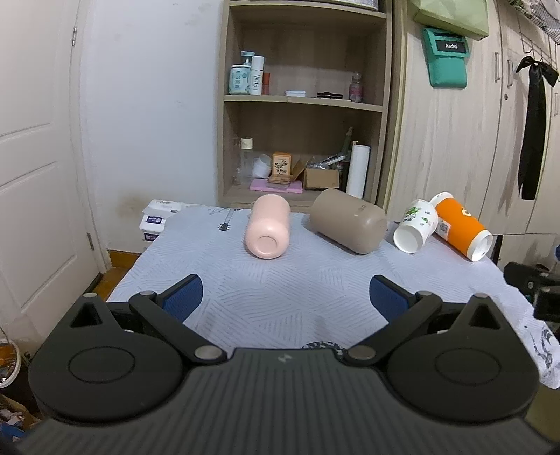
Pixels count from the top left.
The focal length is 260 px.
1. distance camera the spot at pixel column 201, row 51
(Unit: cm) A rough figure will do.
92 cm
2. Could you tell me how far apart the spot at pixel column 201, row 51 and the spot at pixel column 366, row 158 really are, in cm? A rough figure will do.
81 cm
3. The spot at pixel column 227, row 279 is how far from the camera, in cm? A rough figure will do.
31 cm
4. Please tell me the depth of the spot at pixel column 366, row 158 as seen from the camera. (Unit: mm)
802 mm
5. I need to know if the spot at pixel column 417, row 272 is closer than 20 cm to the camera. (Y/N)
N
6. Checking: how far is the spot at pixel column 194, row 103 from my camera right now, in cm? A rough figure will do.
101 cm
